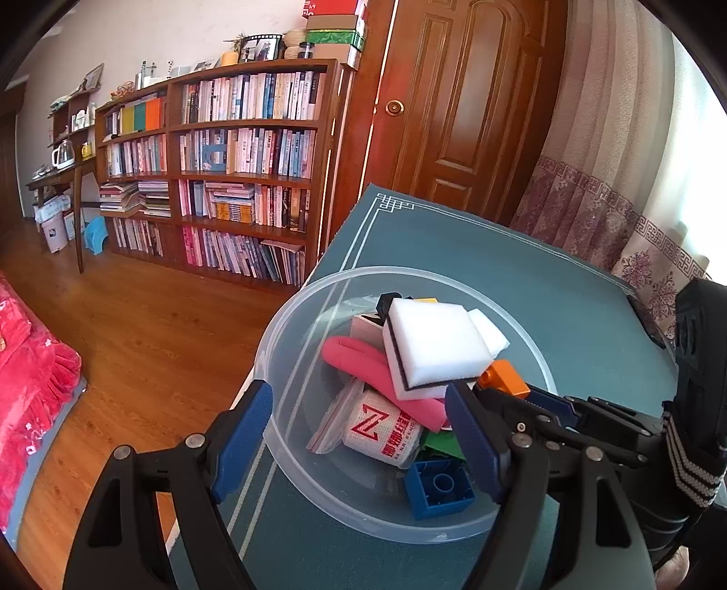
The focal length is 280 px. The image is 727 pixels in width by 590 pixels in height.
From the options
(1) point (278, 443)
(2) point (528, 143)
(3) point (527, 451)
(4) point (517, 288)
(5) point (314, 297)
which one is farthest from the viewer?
(2) point (528, 143)

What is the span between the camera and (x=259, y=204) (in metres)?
1.143

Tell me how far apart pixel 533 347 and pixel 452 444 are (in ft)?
0.423

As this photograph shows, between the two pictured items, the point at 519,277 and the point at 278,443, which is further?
the point at 519,277

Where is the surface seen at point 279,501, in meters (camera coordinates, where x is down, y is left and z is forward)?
(0.112, 0.047, 0.131)

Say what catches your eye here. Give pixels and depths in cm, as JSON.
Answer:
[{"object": "round translucent plastic tub", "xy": [291, 363], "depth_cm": 18.5}, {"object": "white foam sponge", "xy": [432, 345], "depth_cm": 13.1}, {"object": "pink roll", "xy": [364, 363], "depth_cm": 16.8}]

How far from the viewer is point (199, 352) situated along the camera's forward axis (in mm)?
1011

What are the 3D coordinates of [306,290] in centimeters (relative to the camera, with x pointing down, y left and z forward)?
(-1.5, 4.1, 21.6)

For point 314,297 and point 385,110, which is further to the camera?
point 385,110

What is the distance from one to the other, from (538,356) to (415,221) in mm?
312

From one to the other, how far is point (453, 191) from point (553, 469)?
1214 millimetres

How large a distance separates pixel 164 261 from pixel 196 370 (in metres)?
0.882

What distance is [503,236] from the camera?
0.479 meters

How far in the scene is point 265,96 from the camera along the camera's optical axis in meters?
0.836

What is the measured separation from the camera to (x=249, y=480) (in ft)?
0.452

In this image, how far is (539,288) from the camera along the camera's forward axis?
355 millimetres

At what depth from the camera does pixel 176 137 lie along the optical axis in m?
0.936

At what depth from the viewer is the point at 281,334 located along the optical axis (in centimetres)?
18.2
